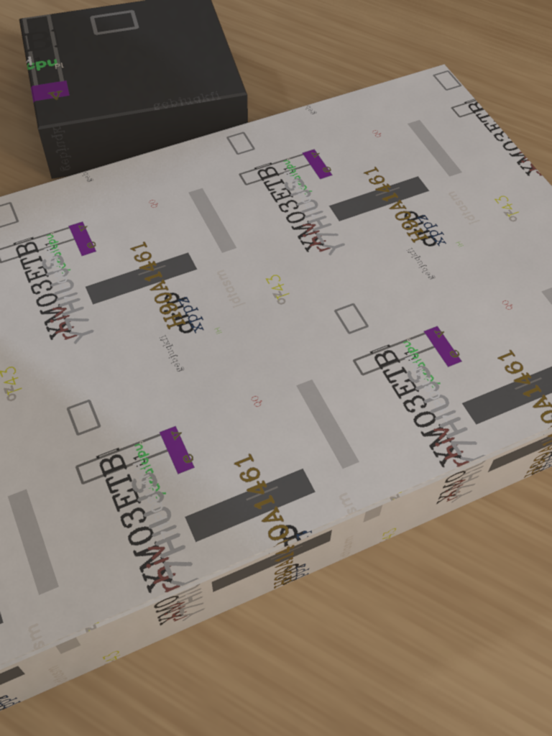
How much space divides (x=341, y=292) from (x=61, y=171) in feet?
0.465

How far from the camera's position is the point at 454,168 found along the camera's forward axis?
0.321 metres

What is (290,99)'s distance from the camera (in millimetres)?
390

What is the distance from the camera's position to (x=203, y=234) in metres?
0.302

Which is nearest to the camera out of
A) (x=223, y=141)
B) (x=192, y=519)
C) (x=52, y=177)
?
(x=192, y=519)

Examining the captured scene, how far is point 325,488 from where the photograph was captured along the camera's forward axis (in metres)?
0.248

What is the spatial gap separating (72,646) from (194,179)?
169 mm

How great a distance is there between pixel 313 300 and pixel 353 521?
0.253 ft

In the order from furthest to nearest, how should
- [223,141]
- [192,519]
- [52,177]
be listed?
[52,177], [223,141], [192,519]

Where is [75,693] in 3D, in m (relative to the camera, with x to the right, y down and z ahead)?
(-0.057, 0.093, 0.247)

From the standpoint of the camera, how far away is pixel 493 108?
38.8cm

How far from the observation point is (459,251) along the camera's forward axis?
299 millimetres

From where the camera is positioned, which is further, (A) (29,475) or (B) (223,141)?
(B) (223,141)

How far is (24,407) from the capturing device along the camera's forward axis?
0.262m

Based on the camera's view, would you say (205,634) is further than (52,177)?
No

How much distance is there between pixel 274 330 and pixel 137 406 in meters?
0.050

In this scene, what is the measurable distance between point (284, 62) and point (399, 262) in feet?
0.514

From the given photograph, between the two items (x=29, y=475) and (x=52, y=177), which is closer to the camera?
(x=29, y=475)

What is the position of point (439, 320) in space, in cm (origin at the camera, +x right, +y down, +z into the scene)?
(5.3, -1.5, 28.2)

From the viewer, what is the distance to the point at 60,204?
0.309 m

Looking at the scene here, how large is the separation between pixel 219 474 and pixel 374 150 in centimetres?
14.6

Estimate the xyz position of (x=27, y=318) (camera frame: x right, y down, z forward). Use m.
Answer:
(-0.080, -0.016, 0.281)

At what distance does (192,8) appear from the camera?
0.381 m
